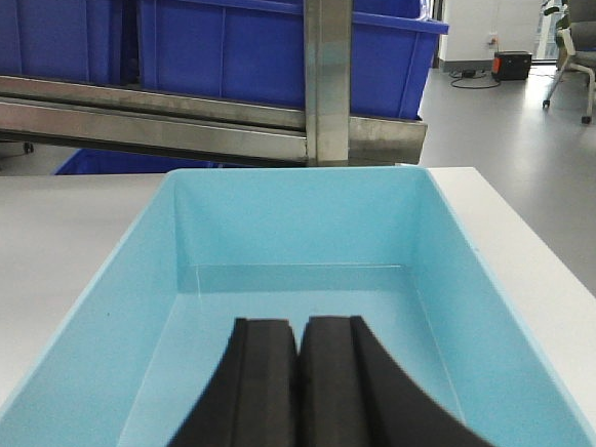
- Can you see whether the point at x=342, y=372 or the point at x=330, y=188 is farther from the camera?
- The point at x=330, y=188
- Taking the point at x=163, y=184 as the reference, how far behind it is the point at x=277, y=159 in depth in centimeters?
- ~34.1 centimetres
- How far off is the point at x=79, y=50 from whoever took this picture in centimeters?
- ~76.5 centimetres
